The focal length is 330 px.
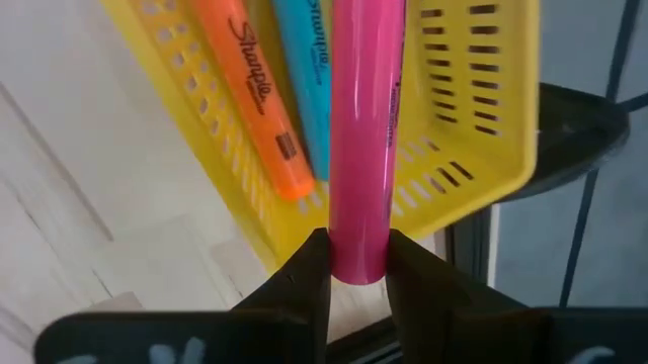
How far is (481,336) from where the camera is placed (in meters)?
0.049

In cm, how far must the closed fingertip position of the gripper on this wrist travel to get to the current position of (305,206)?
3.9

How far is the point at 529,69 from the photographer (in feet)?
0.365

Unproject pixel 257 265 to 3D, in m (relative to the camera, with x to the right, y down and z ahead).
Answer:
(-0.038, 0.046, 0.185)

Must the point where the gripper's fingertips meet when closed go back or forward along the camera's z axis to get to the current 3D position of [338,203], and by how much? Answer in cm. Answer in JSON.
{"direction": "back", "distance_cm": 2.0}

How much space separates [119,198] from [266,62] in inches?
3.54

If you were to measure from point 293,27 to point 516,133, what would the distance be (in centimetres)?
9.5

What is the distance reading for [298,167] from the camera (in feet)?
0.444

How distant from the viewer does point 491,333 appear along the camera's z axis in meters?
0.047

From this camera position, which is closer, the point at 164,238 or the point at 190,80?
the point at 190,80

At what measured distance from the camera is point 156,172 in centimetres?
14.5

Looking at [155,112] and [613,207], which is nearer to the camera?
[155,112]

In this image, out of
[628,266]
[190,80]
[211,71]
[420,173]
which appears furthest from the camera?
[628,266]

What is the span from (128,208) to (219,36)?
89mm

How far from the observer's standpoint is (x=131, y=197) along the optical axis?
146 millimetres

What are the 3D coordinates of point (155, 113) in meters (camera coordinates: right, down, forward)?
(-0.070, -0.029, 0.135)

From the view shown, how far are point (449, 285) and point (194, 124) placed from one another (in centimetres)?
7.3

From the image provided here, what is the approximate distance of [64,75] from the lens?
0.392 feet

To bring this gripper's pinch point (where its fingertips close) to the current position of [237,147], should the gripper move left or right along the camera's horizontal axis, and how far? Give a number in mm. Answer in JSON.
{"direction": "left", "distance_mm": 40}

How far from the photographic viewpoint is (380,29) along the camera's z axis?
73mm

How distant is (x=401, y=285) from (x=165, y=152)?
11.4cm

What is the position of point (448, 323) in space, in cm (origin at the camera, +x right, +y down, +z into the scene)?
(2.2, 2.5, 6.0)

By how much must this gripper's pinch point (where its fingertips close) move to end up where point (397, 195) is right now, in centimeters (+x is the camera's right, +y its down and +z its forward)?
(2.2, -1.3, 4.1)

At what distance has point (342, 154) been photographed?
0.085 m

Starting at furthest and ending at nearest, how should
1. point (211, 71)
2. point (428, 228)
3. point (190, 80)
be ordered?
point (428, 228) → point (211, 71) → point (190, 80)

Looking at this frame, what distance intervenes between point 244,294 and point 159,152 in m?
0.096

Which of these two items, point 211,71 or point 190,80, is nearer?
point 190,80
